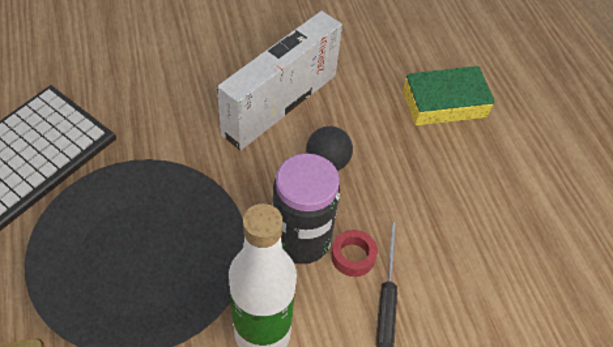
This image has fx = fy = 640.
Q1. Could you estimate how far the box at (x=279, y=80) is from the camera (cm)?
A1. 78.3 centimetres

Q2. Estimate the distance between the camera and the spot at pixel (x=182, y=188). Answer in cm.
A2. 76.1 centimetres

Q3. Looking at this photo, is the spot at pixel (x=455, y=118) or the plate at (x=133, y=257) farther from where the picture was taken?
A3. the spot at pixel (x=455, y=118)

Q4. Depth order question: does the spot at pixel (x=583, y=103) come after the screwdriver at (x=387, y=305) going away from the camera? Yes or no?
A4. yes

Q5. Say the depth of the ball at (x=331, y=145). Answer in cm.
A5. 76.0 centimetres

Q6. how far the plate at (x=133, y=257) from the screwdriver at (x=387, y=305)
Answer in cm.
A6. 28.6 centimetres

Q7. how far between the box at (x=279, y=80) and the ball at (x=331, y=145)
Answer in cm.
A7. 10.4 centimetres

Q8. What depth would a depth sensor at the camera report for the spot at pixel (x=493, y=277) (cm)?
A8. 73.4 centimetres

